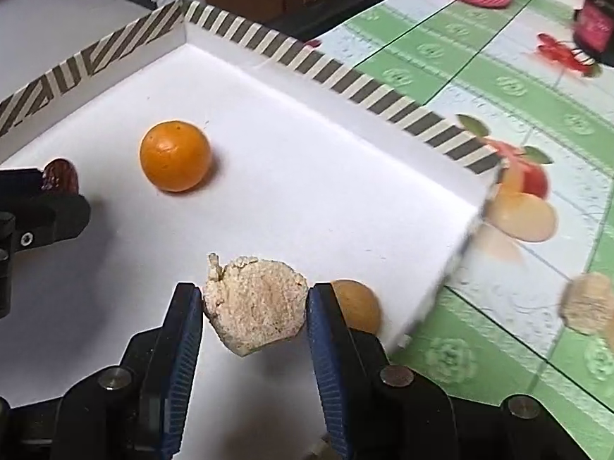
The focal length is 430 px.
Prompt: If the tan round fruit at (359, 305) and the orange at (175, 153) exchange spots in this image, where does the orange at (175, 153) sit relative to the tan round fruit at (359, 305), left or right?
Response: right

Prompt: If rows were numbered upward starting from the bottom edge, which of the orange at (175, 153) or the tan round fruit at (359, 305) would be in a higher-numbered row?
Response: the orange

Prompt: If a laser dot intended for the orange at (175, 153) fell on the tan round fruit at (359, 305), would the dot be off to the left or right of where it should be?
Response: right

